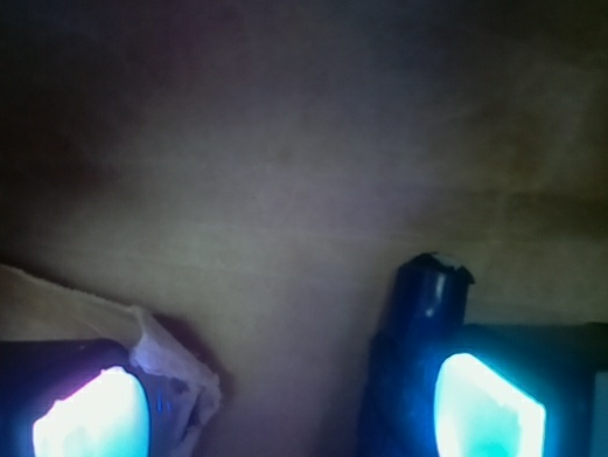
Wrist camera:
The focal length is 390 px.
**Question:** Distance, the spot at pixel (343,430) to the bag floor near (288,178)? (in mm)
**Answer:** Roughly 50 millimetres.

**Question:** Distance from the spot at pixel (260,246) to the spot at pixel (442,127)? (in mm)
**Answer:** 42 millimetres or so.

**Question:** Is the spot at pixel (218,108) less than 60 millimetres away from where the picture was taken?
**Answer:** no

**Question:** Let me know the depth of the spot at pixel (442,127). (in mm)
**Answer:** The depth is 77 millimetres.

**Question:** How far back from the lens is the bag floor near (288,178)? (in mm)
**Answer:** Depth: 77 millimetres.

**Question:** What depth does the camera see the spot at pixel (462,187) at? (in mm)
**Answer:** Roughly 75 millimetres.

